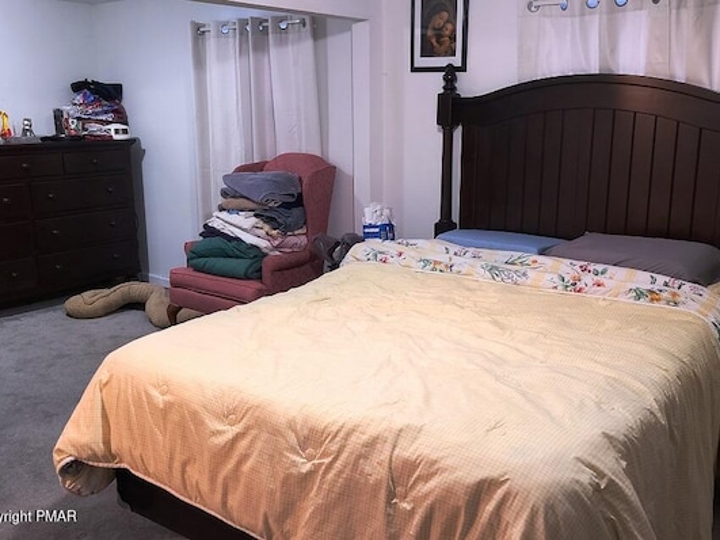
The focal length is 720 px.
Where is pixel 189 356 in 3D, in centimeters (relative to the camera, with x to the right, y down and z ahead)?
(-50, 25, 212)

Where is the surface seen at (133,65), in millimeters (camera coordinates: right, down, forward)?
(-1634, -1473, 5202)

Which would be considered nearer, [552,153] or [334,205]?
[552,153]

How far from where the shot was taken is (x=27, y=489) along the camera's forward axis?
2.61 m

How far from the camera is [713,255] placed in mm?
2841

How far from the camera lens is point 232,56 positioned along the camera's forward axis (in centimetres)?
443

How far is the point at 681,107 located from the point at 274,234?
210 centimetres

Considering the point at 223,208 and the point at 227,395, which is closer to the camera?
the point at 227,395

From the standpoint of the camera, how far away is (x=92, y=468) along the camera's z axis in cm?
229

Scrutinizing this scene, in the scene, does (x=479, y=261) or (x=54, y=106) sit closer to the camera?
(x=479, y=261)

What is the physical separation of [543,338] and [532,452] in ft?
2.52

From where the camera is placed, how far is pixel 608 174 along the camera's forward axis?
3205mm

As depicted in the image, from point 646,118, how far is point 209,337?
2045 millimetres

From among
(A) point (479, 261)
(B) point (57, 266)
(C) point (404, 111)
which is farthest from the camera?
(B) point (57, 266)

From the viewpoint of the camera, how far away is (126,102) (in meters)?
5.34

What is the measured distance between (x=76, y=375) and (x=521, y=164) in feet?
8.07

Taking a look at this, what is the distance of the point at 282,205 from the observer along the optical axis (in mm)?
4011

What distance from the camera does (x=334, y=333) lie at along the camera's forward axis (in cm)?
234

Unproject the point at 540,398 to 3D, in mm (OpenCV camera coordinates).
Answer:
(444, 316, 1787)

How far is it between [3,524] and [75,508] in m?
0.23

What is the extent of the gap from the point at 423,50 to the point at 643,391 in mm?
2418

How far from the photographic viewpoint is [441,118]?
3633 millimetres

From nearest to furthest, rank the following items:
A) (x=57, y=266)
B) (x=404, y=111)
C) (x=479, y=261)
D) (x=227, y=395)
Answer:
(x=227, y=395), (x=479, y=261), (x=404, y=111), (x=57, y=266)
